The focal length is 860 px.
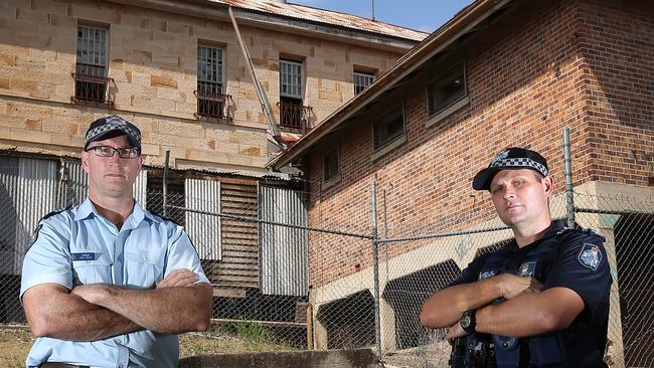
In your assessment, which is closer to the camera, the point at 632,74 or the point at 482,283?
the point at 482,283

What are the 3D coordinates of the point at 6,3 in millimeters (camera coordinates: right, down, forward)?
(-6699, -3775, 17922)

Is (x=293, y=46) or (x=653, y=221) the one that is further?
(x=293, y=46)

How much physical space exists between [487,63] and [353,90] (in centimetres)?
819

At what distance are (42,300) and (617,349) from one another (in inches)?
335

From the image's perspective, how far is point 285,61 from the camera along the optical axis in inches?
824

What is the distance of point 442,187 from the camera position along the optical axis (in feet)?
46.3

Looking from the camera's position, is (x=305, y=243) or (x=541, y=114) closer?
(x=541, y=114)

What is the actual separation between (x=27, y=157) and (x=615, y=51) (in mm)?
10973

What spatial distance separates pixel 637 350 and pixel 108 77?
12.2 m

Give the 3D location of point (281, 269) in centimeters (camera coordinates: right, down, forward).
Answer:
(-97, 182, 1812)

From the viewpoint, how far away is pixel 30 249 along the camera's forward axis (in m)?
3.56

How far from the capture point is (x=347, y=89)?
21219 millimetres

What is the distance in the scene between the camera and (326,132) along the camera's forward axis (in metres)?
16.7

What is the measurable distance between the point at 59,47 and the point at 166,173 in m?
4.70

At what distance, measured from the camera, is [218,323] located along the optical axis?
1510cm

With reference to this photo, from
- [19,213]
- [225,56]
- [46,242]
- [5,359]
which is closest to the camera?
[46,242]

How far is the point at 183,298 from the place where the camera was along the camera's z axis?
11.5 ft

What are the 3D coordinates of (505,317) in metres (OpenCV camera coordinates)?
(0.71, 0.53, 3.40)

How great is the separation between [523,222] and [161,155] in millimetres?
15768

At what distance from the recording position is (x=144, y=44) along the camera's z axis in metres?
19.2

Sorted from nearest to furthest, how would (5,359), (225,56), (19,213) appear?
1. (5,359)
2. (19,213)
3. (225,56)

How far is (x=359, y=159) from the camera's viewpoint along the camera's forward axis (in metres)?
17.0
